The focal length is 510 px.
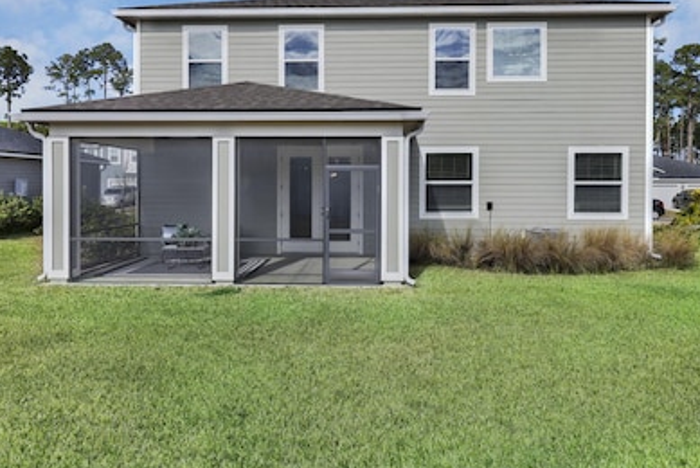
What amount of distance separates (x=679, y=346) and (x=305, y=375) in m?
4.19

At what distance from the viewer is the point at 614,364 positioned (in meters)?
5.16

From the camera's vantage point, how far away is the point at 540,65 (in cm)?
1158

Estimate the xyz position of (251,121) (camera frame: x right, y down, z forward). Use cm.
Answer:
(-171, -197, 878)

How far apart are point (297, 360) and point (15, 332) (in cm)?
367

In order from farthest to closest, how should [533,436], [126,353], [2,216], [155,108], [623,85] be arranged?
[2,216], [623,85], [155,108], [126,353], [533,436]

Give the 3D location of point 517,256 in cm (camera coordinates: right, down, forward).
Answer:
(334, 42, 1021)

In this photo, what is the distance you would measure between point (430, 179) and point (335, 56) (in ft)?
12.2

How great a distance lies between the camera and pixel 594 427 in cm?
385

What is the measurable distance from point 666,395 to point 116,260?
10.5 meters

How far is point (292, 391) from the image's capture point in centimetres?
453

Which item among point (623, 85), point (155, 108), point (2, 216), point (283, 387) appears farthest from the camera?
point (2, 216)

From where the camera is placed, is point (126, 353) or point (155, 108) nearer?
point (126, 353)

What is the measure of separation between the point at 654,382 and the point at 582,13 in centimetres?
951

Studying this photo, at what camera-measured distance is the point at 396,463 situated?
3377 millimetres

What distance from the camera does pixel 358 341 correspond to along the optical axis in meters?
6.00

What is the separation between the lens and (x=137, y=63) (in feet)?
40.4

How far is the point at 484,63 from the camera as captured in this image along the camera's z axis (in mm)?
11662

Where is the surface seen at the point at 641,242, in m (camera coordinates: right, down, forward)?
(6.29, 0.15, 10.96)

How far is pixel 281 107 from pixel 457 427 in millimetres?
6366

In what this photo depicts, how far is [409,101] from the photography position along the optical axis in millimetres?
11905

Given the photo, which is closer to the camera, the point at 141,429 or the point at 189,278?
the point at 141,429

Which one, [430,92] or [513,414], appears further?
[430,92]
